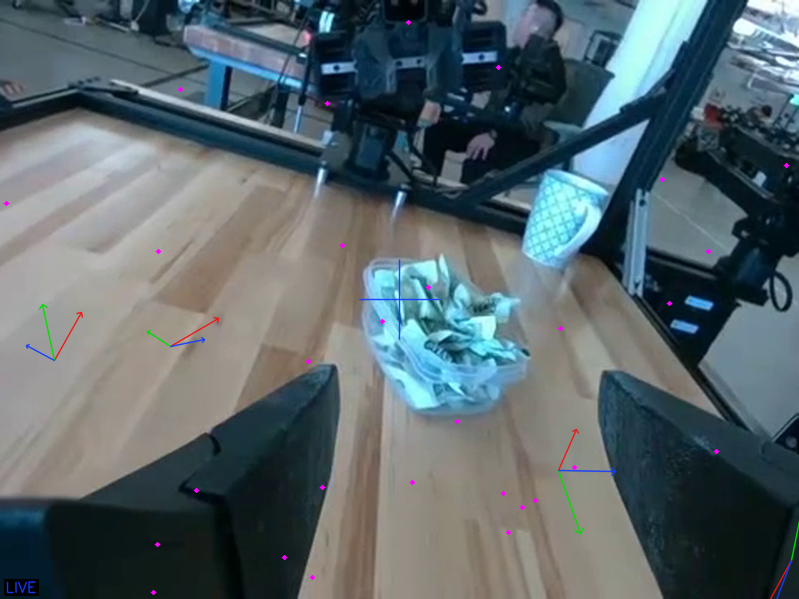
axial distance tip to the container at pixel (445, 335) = 23.6 centimetres
